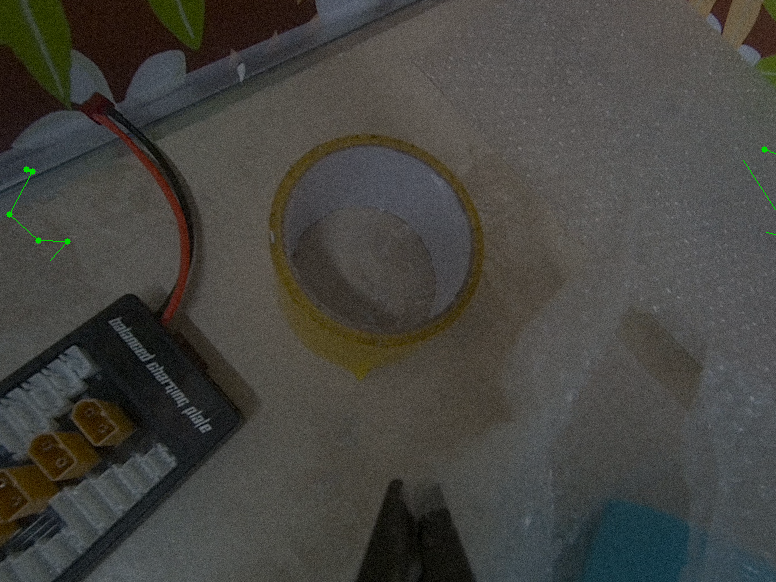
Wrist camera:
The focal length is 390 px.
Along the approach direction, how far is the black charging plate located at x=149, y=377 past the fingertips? 5.4 cm
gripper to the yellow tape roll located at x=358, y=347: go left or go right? left
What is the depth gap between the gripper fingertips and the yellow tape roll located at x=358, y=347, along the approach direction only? 5.8 cm
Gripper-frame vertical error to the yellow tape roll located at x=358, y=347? 0.3 cm up
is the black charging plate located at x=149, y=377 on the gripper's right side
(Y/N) N
